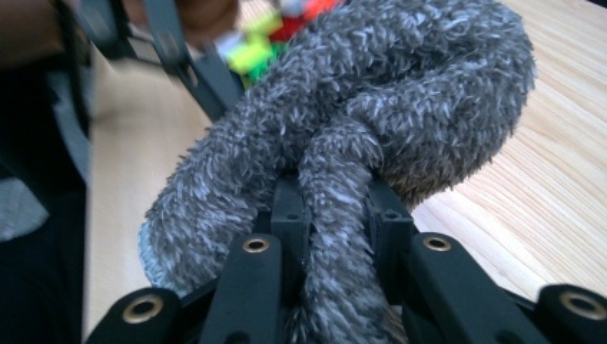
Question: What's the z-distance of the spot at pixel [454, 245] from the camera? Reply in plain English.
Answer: The spot at pixel [454, 245] lies at roughly 2.7 inches from the camera.

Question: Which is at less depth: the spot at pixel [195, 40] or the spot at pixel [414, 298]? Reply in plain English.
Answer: Comparing the spot at pixel [195, 40] and the spot at pixel [414, 298], the smaller distance from the camera belongs to the spot at pixel [414, 298].

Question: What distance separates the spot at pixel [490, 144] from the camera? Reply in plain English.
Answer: The camera is separated from the spot at pixel [490, 144] by 3.5 inches.

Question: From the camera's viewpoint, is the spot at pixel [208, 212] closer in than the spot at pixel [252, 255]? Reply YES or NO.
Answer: NO

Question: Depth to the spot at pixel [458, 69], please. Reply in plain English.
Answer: Looking through the camera, the spot at pixel [458, 69] is about 3.4 inches away.

